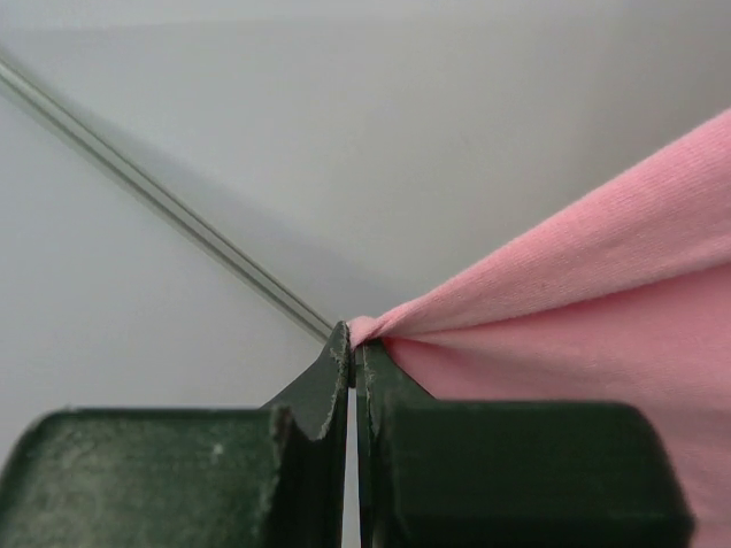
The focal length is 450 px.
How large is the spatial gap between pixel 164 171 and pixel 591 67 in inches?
23.84

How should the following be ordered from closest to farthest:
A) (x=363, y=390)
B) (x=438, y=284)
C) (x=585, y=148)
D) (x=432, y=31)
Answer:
1. (x=363, y=390)
2. (x=432, y=31)
3. (x=585, y=148)
4. (x=438, y=284)

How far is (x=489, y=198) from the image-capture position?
27.61 inches

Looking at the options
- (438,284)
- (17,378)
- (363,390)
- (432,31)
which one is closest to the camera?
(363,390)

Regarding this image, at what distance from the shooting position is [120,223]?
600mm

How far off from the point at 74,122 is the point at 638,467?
712 mm

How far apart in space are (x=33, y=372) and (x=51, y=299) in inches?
3.36

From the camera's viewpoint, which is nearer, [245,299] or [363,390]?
[363,390]

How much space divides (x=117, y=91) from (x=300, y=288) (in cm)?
38.7

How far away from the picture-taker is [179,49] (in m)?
0.56

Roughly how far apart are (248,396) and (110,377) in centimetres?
17.9

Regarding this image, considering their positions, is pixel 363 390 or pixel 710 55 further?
pixel 710 55

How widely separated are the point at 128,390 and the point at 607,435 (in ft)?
2.08

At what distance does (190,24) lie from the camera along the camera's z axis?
0.54 metres

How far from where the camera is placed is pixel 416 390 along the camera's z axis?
0.297 feet

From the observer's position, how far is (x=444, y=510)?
0.03 meters

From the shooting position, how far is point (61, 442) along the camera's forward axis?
3.2cm

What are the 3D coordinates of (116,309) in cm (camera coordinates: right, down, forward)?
(-31.6, 4.5, 57.1)

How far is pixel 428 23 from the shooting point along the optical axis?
1.840 ft

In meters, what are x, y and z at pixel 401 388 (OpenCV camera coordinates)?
(0.007, 0.023, 0.091)

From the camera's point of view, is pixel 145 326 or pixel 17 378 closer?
pixel 17 378

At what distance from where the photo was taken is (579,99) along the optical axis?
2.052 ft

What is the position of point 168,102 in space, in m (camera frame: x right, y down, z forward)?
(-0.259, -0.225, 0.591)
